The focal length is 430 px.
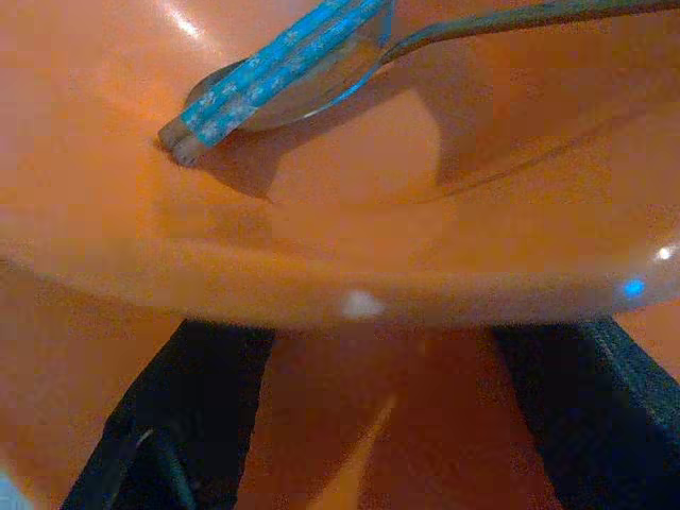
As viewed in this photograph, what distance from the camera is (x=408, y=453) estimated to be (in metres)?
0.085

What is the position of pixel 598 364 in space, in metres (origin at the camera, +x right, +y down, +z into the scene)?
(0.037, 0.016, 0.063)

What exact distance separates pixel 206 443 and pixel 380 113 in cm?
9.1

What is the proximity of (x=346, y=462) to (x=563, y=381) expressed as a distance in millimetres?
43

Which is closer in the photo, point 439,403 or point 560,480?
point 560,480

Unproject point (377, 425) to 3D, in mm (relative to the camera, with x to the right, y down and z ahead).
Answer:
(7, 34, 87)

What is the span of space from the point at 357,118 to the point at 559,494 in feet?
0.313

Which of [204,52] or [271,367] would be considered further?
[204,52]

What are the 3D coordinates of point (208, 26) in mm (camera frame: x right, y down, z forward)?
(-42, -70, 130)

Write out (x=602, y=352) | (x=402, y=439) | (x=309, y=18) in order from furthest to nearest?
(x=309, y=18), (x=402, y=439), (x=602, y=352)

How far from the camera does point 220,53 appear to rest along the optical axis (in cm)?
12.7

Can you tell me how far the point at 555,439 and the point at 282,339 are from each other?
0.056m

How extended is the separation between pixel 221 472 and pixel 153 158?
2.91 inches

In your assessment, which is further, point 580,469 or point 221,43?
point 221,43

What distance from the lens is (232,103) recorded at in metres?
0.104

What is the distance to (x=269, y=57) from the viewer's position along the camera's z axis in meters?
0.108

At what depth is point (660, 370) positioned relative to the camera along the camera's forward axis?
2.36 inches

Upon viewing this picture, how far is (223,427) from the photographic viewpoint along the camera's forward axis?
0.068m

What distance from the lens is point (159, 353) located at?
0.069 m

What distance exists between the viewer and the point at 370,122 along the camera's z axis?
0.385 ft

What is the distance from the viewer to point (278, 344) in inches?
3.74

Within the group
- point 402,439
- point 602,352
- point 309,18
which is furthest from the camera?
point 309,18
